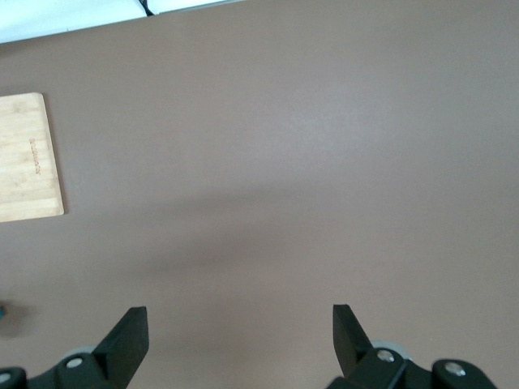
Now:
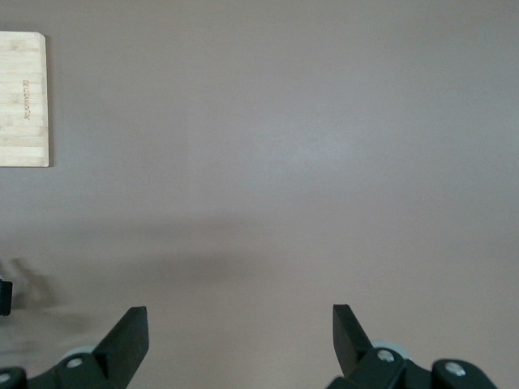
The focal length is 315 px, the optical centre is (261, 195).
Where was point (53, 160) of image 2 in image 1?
[67, 207]
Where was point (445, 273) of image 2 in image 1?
[454, 271]
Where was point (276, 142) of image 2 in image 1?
[270, 164]
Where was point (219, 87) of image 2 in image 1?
[209, 119]
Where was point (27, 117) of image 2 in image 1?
[38, 172]
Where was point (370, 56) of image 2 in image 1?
[354, 66]
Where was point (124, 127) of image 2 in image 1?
[126, 169]
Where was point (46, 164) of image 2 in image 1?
[61, 213]
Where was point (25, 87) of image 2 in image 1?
[32, 144]
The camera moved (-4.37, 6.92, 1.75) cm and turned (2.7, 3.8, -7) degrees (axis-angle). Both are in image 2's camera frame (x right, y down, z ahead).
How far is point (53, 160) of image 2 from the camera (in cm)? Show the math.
Match in image 1: (67, 207)
Lens distortion: small
With the camera's turn undone = (67, 207) rotated by (-2.7, -3.8, 7) degrees = (36, 197)
Parallax in y = 197 − 160 = 37 px
Pixels from centre = 197 − 195 = 2 px
Depth = (focal length × move down − pixels from centre × move ahead) / parallax = (315 × 6.92 − 2 × 1.75) / 37 = (2179.8 − 3.5) / 37 = 2176.3 / 37 = 58.8 cm
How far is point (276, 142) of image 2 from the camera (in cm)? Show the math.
Match in image 1: (270, 164)
Lens distortion: small
With the camera's turn undone = (270, 164) rotated by (-2.7, -3.8, 7) degrees = (252, 179)
Parallax in y = 179 − 142 = 37 px
Pixels from centre = 179 − 195 = -16 px
Depth = (focal length × move down − pixels from centre × move ahead) / parallax = (315 × 6.92 − (-16) × 1.75) / 37 = (2179.8 − (-28)) / 37 = 2207.8 / 37 = 59.7 cm
